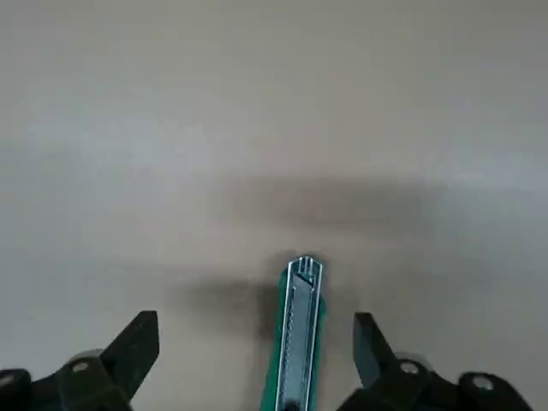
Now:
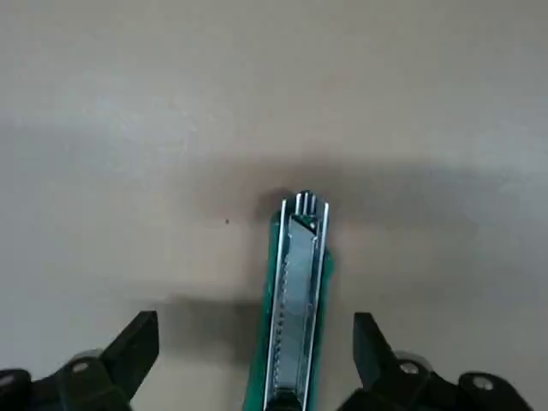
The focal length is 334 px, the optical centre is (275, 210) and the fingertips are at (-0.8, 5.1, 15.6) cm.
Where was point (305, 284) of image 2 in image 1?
[305, 323]
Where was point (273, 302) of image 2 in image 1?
[282, 338]
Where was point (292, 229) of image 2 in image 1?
[296, 282]
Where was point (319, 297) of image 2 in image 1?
[316, 335]
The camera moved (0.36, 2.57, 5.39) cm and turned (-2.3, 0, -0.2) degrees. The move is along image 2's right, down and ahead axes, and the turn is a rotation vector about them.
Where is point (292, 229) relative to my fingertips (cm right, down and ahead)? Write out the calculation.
Same point in image 1: (296, 282)
Lens distortion: small
Corrected for the turn = (296, 282) rotated by (2.3, 0, 0.2) degrees = (296, 268)
Parallax in y = 268 - 229 = 39 px
Pixels from centre = 268 - 210 = 58 px
Depth = (focal length × move down - pixels from centre × move ahead) / parallax = (334 × 2.57 - 58 × 5.39) / 39 = (858.38 - 312.62) / 39 = 545.76 / 39 = 14.0 cm
Right of the camera = (x - centre x) × depth / focal length = (292 - 275) × 14.0 / 334 = 0.7 cm
Down from the camera = (y - centre y) × depth / focal length = (229 - 210) × 14.0 / 334 = 0.8 cm
Offset = (right, down, depth) - fingertips = (0.7, 0.8, 14.0) - (-0.8, 5.1, 15.6) = (1.5, -4.3, -1.6) cm
Between the fingers? no
